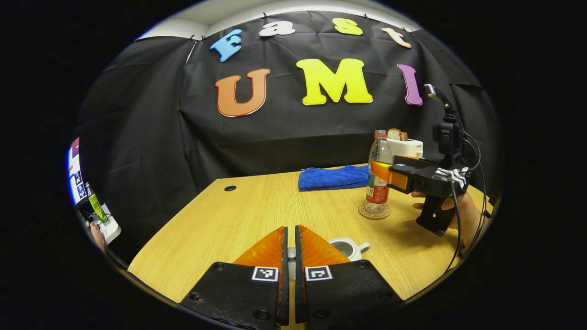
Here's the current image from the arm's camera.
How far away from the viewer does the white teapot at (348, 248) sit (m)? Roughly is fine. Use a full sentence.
Relative to the camera, the white teapot at (348, 248) sits at a depth of 0.17 m.

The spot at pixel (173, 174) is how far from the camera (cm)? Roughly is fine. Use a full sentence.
The camera sees the spot at pixel (173, 174) at a depth of 60 cm.

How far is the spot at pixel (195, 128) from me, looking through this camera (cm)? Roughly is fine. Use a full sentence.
The distance from the camera to the spot at pixel (195, 128) is 67 cm.

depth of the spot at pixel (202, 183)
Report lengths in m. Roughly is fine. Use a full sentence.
In camera coordinates, the spot at pixel (202, 183) has a depth of 0.74 m.

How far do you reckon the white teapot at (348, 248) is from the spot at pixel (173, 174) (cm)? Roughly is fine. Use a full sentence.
Going straight from the white teapot at (348, 248) to the spot at pixel (173, 174) covers 85 cm.

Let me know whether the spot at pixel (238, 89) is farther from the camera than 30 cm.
Yes

